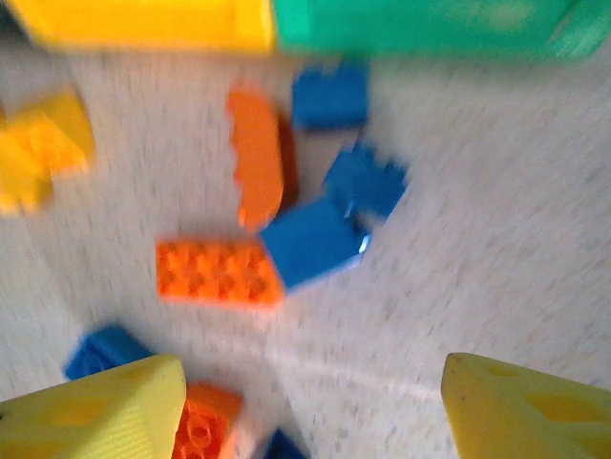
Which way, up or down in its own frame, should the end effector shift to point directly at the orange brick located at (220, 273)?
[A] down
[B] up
A
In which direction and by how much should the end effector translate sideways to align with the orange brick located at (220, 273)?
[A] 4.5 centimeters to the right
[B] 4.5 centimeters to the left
B
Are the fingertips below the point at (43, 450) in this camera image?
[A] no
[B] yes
A
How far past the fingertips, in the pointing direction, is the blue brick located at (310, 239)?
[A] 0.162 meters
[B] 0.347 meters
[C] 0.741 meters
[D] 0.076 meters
D
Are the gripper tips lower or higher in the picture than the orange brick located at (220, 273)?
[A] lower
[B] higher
A
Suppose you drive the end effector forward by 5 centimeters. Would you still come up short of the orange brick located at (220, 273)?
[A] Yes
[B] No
A
